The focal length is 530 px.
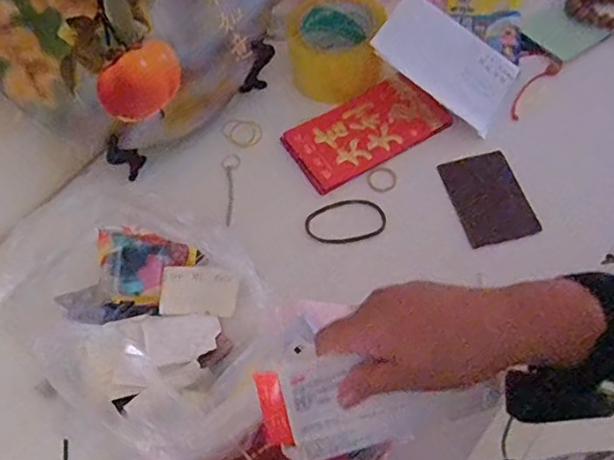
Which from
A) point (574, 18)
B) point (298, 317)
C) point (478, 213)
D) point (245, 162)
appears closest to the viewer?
point (298, 317)

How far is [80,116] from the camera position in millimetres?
512

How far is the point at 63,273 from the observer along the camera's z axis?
19.12 inches

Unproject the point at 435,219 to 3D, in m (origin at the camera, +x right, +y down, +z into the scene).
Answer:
(0.130, -0.009, 0.543)

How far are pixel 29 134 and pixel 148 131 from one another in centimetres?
11.2

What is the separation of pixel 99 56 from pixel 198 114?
0.126m

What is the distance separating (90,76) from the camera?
0.497 meters

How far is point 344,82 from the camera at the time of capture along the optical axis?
1.968ft

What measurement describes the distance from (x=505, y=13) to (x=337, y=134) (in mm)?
263

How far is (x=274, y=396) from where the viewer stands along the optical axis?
34.9cm

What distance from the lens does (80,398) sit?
0.431 meters

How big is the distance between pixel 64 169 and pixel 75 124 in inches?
3.26

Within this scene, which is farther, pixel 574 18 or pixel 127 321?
pixel 574 18

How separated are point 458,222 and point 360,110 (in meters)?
0.171

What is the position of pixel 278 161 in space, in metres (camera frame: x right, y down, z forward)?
(-0.032, -0.074, 0.597)

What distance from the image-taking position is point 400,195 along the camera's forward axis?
55.8cm

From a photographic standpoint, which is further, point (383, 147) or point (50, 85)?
point (383, 147)

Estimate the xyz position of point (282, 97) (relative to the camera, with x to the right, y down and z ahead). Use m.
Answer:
(-0.029, -0.150, 0.633)

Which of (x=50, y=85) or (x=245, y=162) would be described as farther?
(x=245, y=162)

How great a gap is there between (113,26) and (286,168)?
213 mm

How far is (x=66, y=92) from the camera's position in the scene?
491 millimetres

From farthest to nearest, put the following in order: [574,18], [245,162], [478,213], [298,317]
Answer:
1. [574,18]
2. [245,162]
3. [478,213]
4. [298,317]

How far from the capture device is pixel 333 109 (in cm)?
61.7
